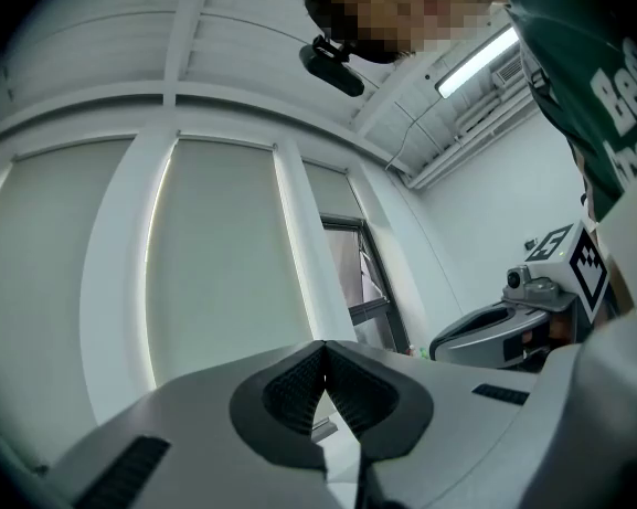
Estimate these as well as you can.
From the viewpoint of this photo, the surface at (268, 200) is 1.037 meters away.
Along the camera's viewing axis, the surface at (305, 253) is 0.871 meters out.
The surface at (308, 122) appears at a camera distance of 1.200 meters.
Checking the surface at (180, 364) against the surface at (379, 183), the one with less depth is the surface at (180, 364).
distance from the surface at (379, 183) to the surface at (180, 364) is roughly 1.985 meters
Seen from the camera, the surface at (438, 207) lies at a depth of 2.101 meters.
